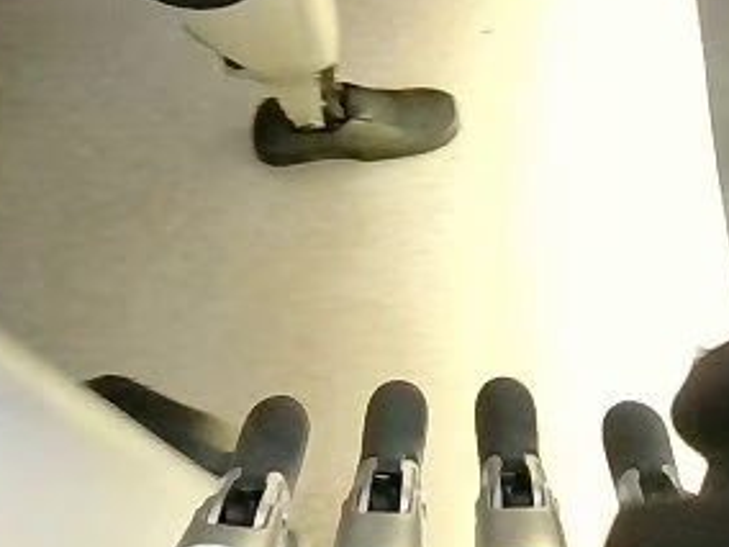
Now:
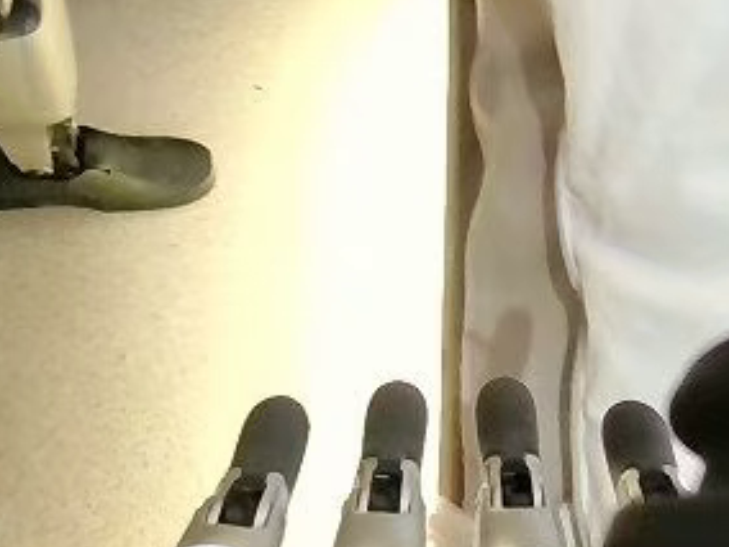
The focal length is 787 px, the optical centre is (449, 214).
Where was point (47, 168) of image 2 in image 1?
[318, 122]
